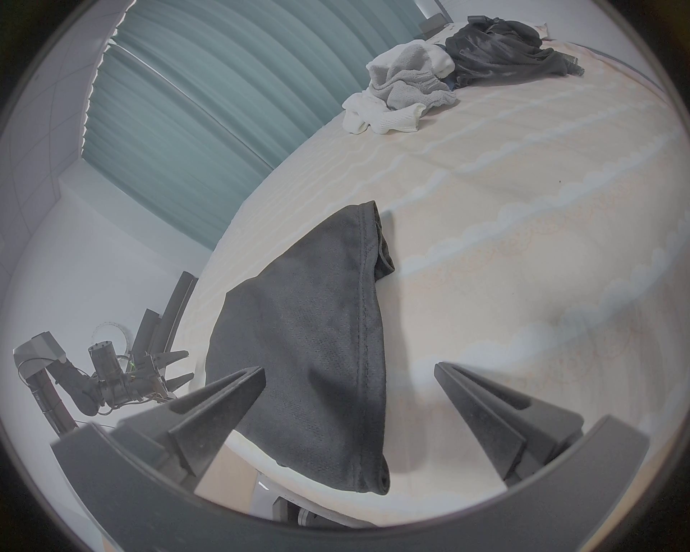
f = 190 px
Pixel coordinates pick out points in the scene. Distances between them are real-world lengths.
Point (214,226) and point (449,212) are 260.8 centimeters apart.
The estimated depth of point (469,363) from the camera is 8.0 centimeters.
In the real scene, point (395,245) and point (454,125) are separated by 20.2 centimeters, point to point.
Relative to the camera, point (454,125) sits at a depth of 18.0 centimeters.
Point (371,221) is at a depth of 15.5 centimeters.
From where the picture was taken, point (395,245) is about 15.1 centimeters away.
Point (355,287) lies at roughly 13.6 centimeters from the camera.
Seen from the camera, point (214,226) lies at a depth of 200.4 centimeters.
